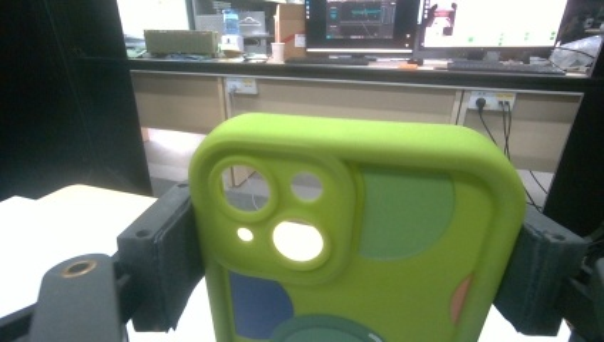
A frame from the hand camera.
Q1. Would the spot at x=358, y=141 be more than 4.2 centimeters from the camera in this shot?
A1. yes

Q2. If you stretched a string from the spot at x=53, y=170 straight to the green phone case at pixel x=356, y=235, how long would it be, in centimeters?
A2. 165.5 centimeters

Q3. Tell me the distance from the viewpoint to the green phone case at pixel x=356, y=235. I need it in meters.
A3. 0.077 meters

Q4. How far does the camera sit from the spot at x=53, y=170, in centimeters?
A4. 132.5 centimeters

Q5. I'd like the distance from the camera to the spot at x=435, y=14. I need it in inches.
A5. 64.8 inches

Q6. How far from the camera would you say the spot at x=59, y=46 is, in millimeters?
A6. 1204 millimeters

